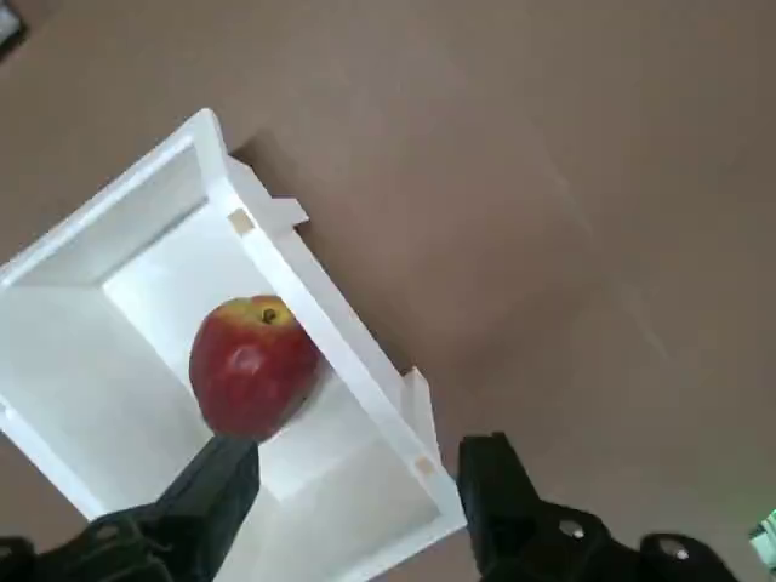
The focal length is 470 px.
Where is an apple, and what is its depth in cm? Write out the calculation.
Location: (252, 366)
Edge pixels: (209, 313), (287, 420)
Apparent size = √((287 - 209)² + (420 - 313)²) = 132 px
True size ≈ 7.5 cm
Distance = focal length × true size / apparent size = 470 × 7.5 / 132 = 26.7 cm
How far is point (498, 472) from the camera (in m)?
0.11
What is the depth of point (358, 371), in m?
0.20
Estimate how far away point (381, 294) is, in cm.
30.8
